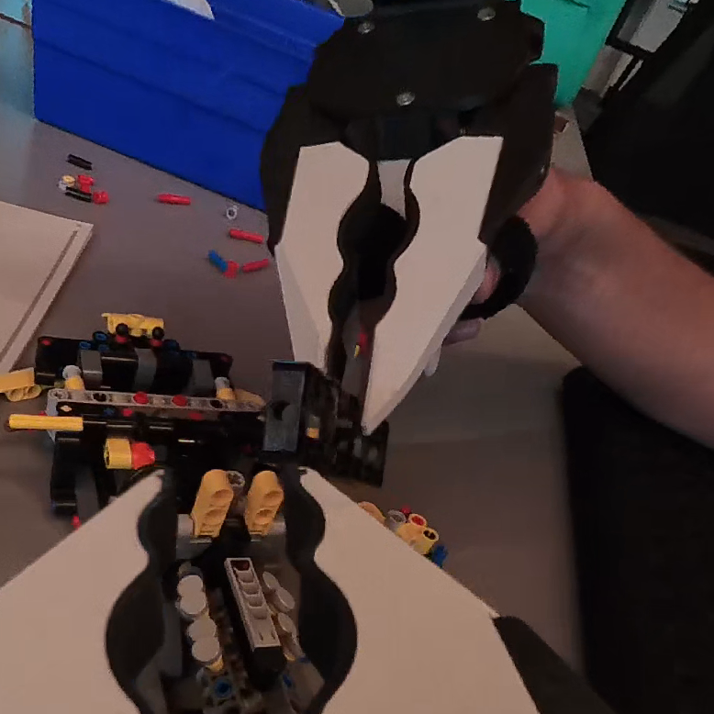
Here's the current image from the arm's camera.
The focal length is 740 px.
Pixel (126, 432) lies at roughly 25.0 centimetres from the camera.
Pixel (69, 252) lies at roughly 41.6 centimetres from the camera.
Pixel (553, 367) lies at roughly 53.7 centimetres from the camera.
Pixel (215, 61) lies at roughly 53.3 centimetres from the camera.
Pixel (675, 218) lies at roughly 134.3 centimetres from the camera.
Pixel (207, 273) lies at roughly 46.5 centimetres from the camera.
